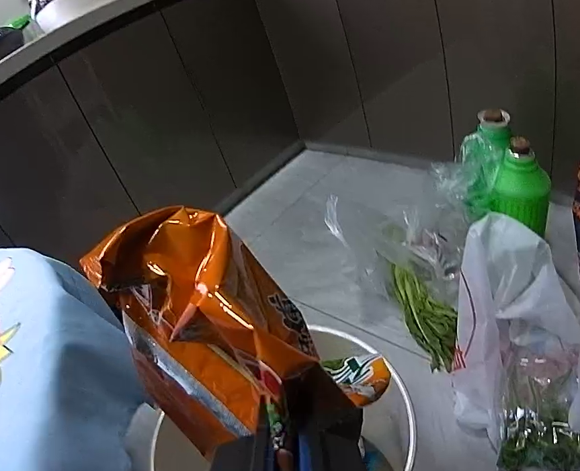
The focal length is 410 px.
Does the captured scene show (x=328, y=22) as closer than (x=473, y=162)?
No

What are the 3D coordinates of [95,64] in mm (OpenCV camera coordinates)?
(-497, -465, 928)

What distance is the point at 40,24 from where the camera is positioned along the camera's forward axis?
1.04 m

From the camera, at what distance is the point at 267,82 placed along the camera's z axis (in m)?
1.39

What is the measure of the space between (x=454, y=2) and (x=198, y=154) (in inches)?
33.79

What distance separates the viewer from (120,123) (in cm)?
103.3

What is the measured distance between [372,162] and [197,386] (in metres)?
1.36

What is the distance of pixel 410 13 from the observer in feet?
3.12

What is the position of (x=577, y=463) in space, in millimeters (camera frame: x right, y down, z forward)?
(491, 358, 488)

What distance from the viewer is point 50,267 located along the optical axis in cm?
34.8

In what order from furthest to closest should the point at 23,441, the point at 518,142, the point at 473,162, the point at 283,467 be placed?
the point at 473,162 > the point at 518,142 > the point at 23,441 > the point at 283,467

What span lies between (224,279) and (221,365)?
0.086 ft

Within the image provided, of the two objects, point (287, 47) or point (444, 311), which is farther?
point (287, 47)

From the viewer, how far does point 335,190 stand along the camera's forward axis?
4.390 feet

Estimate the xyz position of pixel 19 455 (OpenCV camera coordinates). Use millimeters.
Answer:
(-164, 124, 181)

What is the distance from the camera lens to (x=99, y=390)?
266mm

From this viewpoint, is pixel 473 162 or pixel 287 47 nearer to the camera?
pixel 473 162

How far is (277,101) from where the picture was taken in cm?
144.5

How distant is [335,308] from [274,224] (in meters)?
0.41

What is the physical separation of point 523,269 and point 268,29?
112.0cm

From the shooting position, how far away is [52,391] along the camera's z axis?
222 millimetres

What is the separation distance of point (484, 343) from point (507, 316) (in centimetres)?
7.1

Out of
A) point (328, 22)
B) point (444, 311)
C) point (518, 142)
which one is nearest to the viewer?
point (518, 142)
